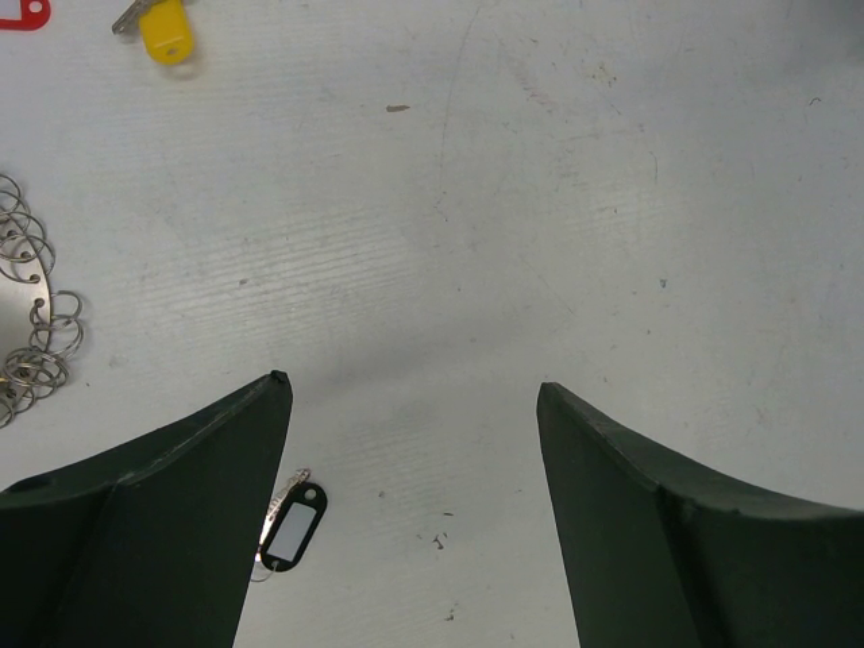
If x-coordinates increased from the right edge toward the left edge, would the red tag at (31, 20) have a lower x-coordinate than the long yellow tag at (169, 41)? no
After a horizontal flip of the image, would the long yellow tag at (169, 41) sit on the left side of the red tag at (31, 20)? yes
